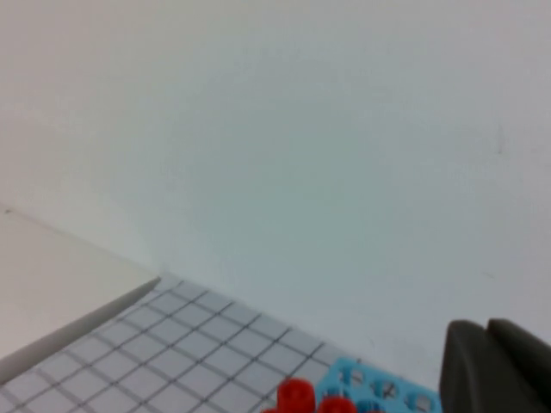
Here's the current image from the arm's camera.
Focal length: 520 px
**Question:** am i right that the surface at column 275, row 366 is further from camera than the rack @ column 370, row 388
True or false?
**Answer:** True

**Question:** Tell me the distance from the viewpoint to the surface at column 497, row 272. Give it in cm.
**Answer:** 44.3

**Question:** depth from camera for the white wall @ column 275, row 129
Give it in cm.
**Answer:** 52.9

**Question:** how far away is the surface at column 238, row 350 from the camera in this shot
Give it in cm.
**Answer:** 60.2

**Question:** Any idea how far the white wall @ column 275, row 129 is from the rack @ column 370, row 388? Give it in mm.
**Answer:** 263

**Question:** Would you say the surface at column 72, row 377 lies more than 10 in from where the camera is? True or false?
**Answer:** True

